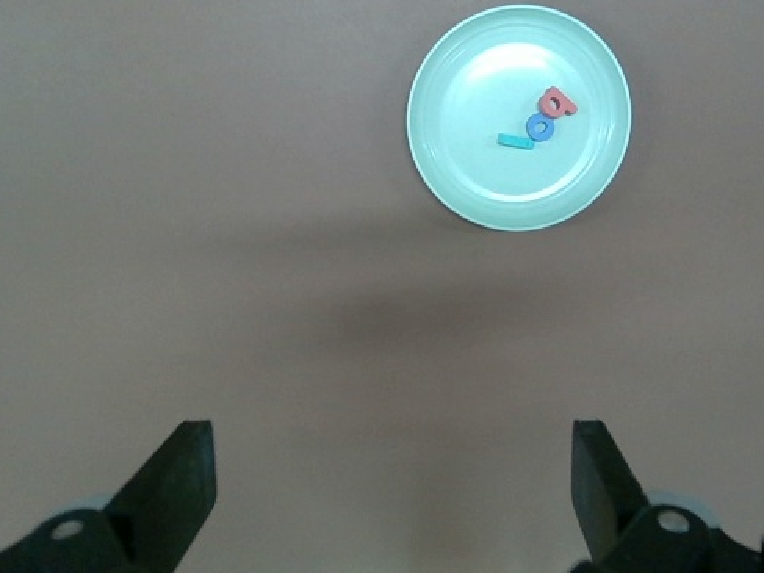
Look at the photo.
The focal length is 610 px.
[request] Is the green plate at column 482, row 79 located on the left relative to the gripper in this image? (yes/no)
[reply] No.
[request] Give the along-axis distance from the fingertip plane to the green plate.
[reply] Approximately 39.5 cm.
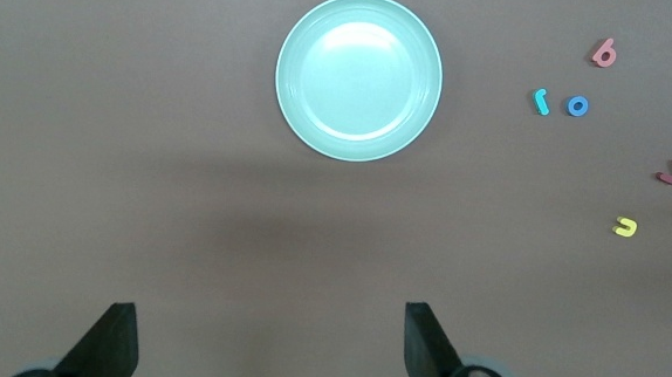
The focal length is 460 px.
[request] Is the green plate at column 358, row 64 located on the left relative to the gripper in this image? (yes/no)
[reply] No.
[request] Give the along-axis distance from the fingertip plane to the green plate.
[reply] Approximately 40.4 cm.
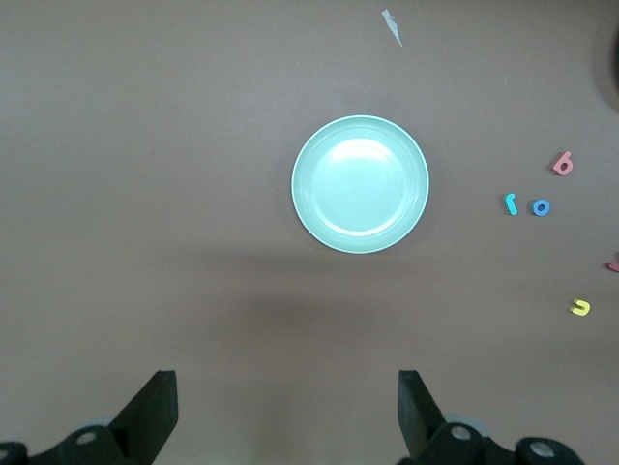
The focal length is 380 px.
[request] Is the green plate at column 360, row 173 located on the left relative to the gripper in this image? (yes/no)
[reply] No.
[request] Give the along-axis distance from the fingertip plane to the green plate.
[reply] Approximately 40.4 cm.
